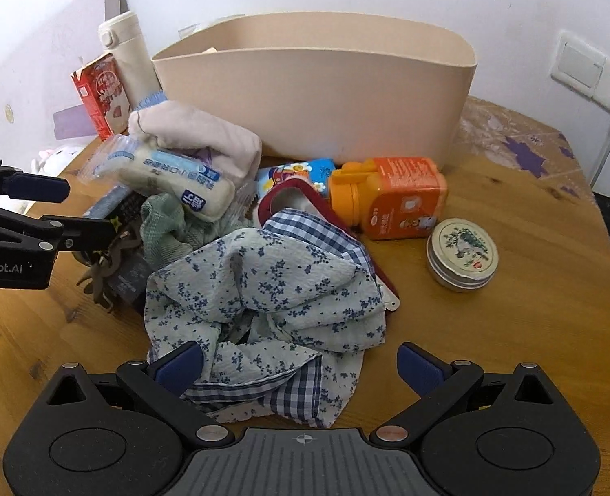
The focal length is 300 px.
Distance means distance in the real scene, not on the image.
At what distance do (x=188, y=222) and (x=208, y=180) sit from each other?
0.04 metres

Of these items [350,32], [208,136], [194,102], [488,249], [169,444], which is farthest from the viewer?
[350,32]

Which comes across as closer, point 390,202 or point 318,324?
point 318,324

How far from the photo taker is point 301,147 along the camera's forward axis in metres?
0.26

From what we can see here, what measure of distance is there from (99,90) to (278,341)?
0.43m

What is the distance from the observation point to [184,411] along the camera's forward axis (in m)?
0.06

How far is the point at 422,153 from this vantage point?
8.91 inches

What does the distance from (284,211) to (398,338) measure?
10.3 cm

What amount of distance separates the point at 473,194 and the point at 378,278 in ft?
0.51

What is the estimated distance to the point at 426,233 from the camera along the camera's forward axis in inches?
8.55

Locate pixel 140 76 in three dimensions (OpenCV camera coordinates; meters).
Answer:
(-0.250, -0.269, 0.362)

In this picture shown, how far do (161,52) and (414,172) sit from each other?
27.9 centimetres

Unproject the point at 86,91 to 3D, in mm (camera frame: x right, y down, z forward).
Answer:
(-306, -231, 305)

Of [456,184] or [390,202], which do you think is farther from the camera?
[456,184]

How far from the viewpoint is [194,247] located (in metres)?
0.19

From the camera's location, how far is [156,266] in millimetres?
165

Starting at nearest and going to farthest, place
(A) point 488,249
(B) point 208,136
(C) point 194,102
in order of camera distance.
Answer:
(A) point 488,249
(B) point 208,136
(C) point 194,102

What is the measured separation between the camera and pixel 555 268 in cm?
19.8

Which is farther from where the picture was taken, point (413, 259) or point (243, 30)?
point (243, 30)

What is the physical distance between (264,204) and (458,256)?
13.2 cm

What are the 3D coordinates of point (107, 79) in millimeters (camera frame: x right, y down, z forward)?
(-283, -253, 323)

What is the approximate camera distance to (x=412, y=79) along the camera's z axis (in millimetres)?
175

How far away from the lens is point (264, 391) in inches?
5.34
